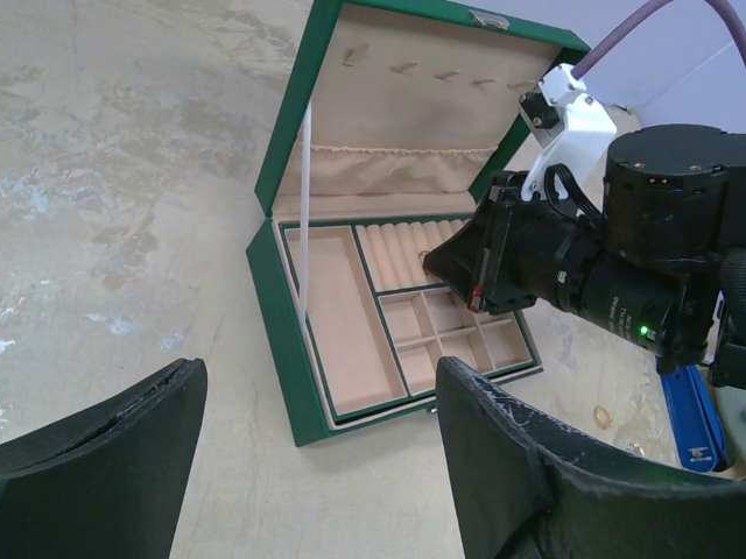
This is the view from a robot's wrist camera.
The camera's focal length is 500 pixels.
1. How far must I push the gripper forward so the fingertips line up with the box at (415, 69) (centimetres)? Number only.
26.7
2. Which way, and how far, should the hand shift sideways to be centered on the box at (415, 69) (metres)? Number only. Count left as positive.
-0.057
